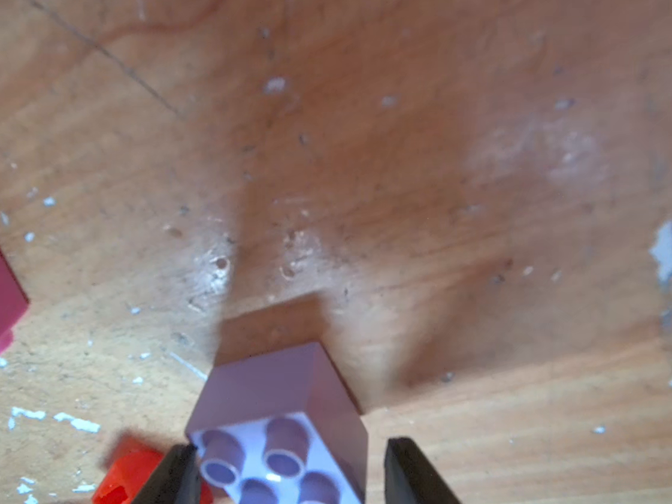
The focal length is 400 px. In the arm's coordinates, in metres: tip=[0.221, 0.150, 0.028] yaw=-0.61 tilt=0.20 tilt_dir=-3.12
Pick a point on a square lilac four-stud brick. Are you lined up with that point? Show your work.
Square lilac four-stud brick: at (277, 412)
Spot straight below the gripper: (294, 461)
Gap right in the image: about -0.003 m
Gap up in the image: about 0.020 m
Image right, in the arm's axes = (cos(yaw), sin(yaw)) = (cos(-0.61), sin(-0.61)) = (0.820, -0.573)
Image up, in the arm's axes = (-sin(yaw), cos(yaw)) = (0.573, 0.820)
Move = gap right * image right + gap up * image up = -0.003 * (0.820, -0.573) + 0.020 * (0.573, 0.820) = (0.009, 0.018) m
New position = tip + move = (0.221, 0.150) + (0.009, 0.018) = (0.230, 0.168) m
Length of the move = sqrt(0.009^2 + 0.018^2) = 0.02012 m
Lined up (within 0.02 m)? 0.02012 >= 0.02, so no
